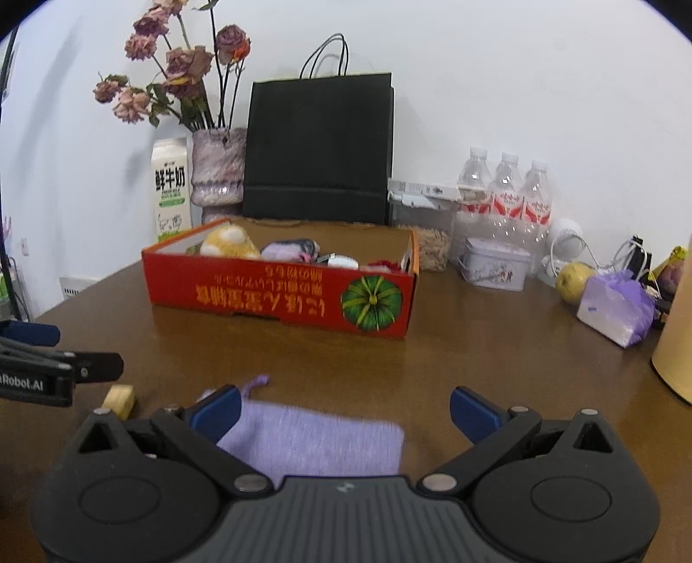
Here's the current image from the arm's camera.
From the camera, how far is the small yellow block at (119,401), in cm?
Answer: About 19 centimeters from the camera.
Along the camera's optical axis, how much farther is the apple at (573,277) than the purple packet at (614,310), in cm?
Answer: The apple at (573,277) is 8 centimeters farther back.
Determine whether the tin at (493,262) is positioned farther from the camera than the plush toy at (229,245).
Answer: Yes
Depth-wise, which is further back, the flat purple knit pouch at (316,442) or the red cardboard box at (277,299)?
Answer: Probably the red cardboard box.
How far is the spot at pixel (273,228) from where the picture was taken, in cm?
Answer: It's about 52 centimeters away.
